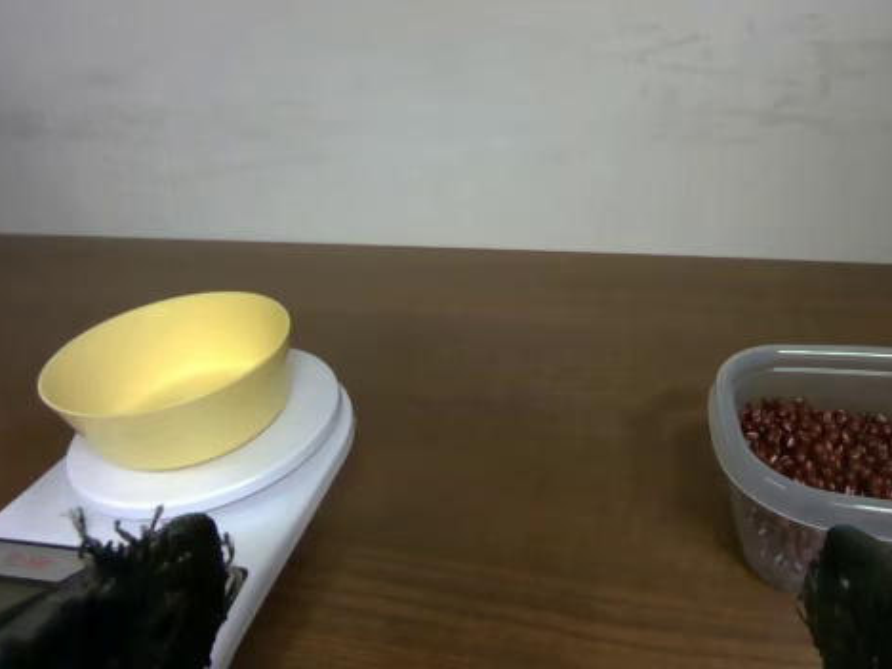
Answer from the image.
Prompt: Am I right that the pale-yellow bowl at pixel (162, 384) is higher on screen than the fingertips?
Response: yes

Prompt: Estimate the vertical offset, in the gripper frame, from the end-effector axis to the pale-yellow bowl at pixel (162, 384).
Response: down by 111 mm

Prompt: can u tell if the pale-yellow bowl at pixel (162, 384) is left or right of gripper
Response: left

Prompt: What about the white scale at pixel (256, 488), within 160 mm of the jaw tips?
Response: no

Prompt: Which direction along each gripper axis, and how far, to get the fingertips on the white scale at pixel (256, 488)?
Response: left by 134 mm, down by 130 mm and forward by 171 mm

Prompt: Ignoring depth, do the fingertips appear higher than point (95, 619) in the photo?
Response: yes

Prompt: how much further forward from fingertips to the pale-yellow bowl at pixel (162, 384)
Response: ~241 mm

